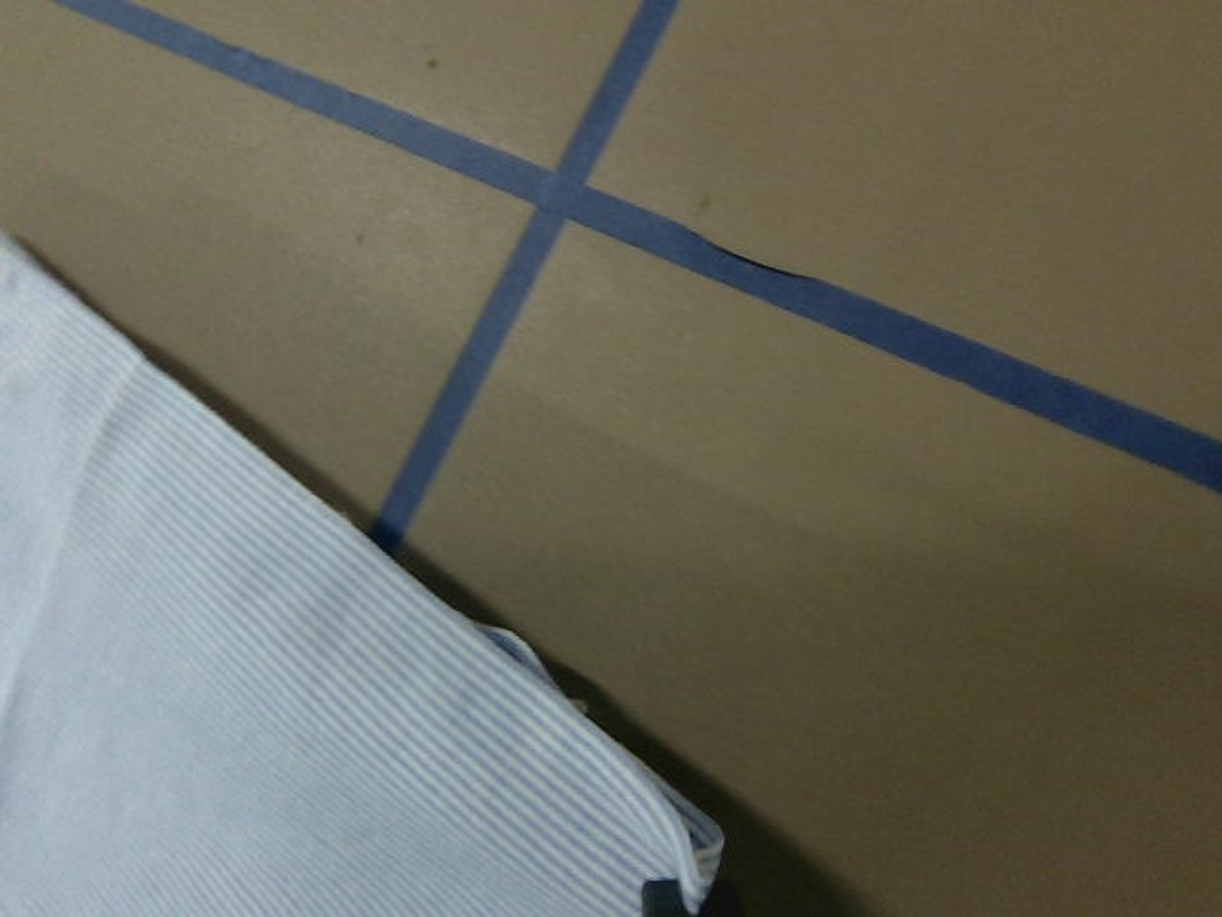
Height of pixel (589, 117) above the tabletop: 0 cm
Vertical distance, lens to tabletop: 21 cm
